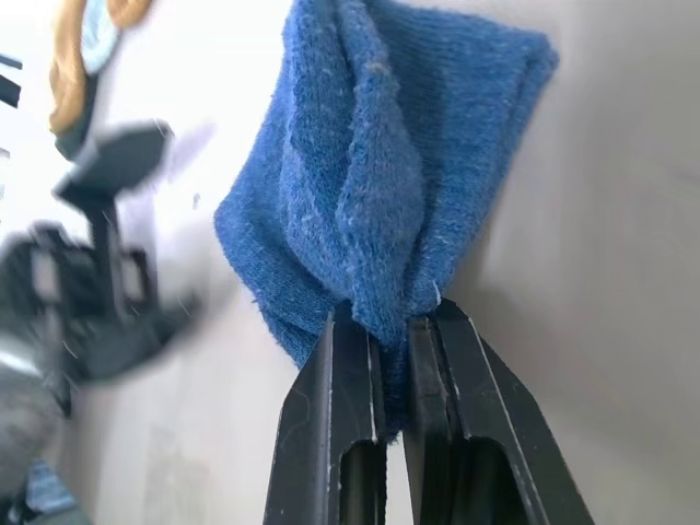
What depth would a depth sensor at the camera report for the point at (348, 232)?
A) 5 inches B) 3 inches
B

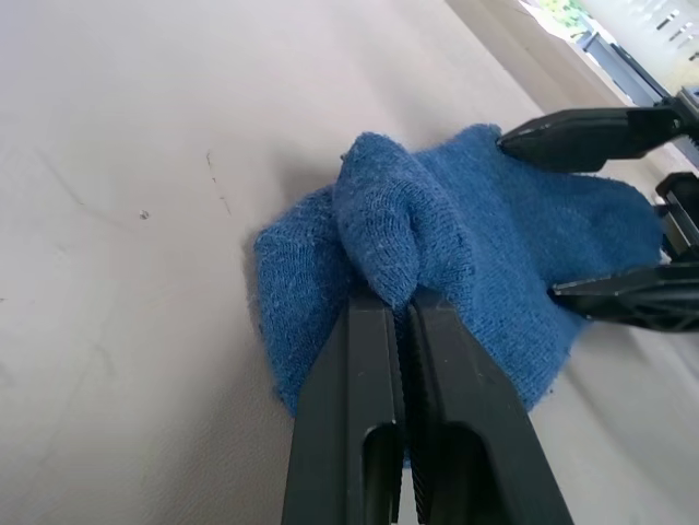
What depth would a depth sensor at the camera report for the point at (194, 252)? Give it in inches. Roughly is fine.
4 inches.

